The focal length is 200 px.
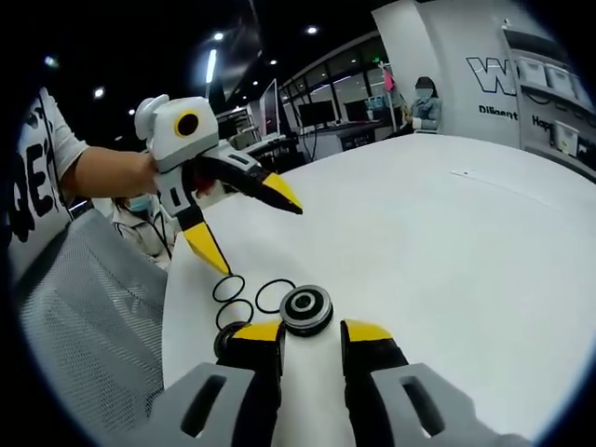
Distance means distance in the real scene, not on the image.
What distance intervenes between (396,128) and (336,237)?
2438 mm

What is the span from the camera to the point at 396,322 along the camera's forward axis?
12.6 cm

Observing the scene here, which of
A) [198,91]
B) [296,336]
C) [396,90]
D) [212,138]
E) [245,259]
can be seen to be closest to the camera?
[296,336]

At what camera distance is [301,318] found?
0.445 feet

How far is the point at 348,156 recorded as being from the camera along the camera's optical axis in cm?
62.5

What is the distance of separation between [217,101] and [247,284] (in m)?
4.758

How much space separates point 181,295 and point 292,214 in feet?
0.724

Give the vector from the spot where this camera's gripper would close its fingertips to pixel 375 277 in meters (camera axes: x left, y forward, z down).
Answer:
(-0.060, 0.047, -0.016)

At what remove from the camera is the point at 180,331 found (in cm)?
16.2

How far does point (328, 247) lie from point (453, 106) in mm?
2097

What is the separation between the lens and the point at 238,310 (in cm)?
17.7

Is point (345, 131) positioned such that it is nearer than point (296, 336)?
No

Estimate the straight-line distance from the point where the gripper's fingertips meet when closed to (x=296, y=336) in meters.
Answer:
0.031

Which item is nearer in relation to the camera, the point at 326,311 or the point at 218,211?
the point at 326,311

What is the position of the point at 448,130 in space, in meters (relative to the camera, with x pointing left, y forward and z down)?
(-1.405, 1.404, -0.973)

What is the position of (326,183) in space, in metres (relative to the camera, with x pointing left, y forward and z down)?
(-0.043, 0.433, -0.100)

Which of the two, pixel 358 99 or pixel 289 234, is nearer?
pixel 289 234

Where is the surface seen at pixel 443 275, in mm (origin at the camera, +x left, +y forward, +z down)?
(-126, 146, 43)

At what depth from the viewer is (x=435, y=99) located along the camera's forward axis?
131.6cm

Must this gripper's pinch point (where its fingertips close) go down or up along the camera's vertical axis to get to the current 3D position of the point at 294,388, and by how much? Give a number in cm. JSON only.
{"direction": "down", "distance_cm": 4.7}

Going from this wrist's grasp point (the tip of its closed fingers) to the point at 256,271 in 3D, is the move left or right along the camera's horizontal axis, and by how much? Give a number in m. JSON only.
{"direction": "left", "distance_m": 0.064}

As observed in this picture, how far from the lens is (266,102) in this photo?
739mm

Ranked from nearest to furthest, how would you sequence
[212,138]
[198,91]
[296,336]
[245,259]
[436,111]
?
[296,336] < [212,138] < [245,259] < [436,111] < [198,91]

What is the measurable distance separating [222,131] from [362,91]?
2660 millimetres

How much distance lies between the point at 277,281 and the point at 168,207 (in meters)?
0.133

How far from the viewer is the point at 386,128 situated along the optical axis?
2052 mm

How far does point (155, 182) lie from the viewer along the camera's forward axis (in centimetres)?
15.4
